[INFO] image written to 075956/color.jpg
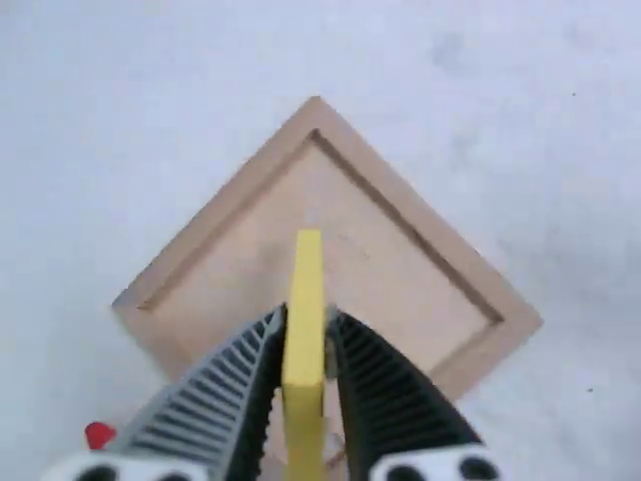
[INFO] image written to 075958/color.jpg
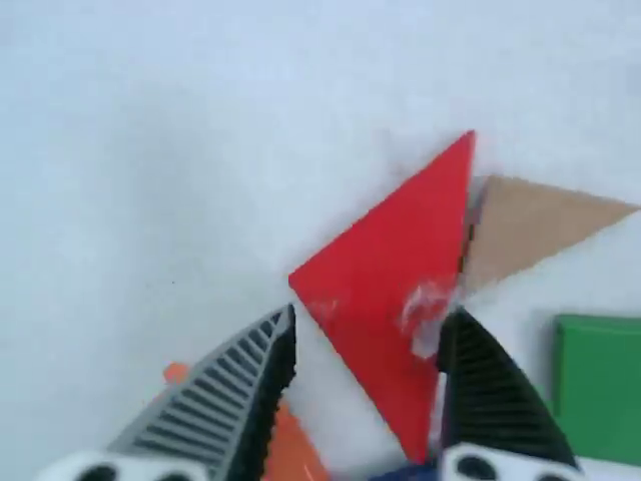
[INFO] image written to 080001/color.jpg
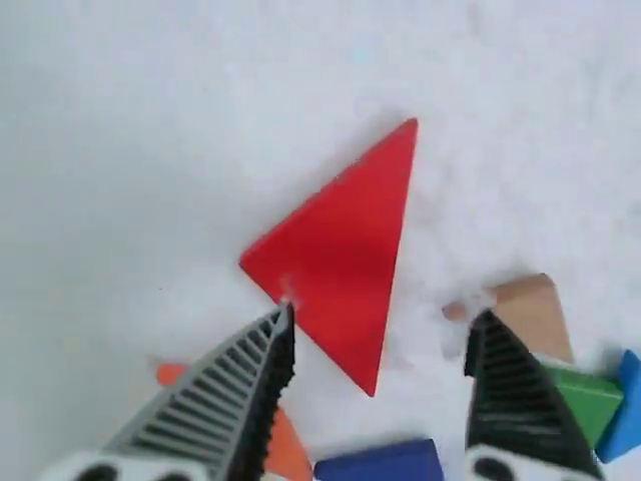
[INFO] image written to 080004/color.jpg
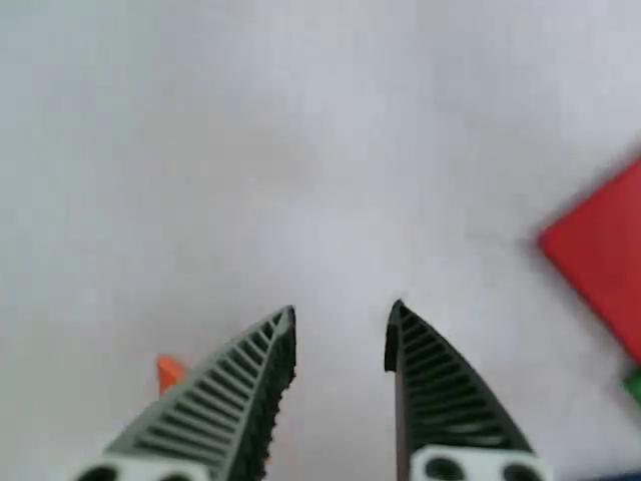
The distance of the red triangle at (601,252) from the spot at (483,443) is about 15cm.
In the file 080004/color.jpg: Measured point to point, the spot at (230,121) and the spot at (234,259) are 6cm apart.
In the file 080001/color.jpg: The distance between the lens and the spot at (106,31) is 12cm.
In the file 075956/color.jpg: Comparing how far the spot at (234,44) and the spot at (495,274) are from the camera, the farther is the spot at (234,44).
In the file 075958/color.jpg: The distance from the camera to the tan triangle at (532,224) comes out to 12cm.
